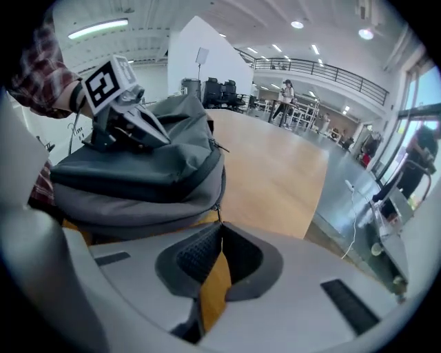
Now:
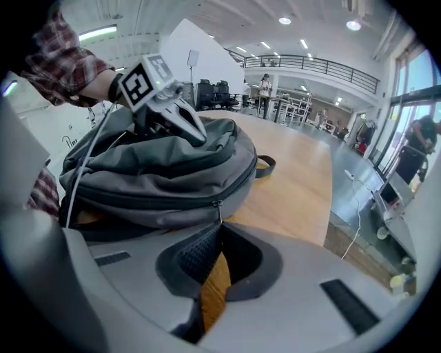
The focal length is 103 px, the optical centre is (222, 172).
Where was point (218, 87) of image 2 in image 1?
[225, 86]
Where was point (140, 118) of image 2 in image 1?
moved
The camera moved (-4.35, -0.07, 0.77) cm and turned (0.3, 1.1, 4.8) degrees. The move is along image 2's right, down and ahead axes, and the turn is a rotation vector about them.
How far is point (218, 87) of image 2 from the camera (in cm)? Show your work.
In image 1: (225, 86)
Lens distortion: too large to triangulate
Estimated depth ≈ 302.0 cm
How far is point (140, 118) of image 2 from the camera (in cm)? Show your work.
In image 1: it moved, so can't triangulate
Estimated depth ≈ 13.6 cm
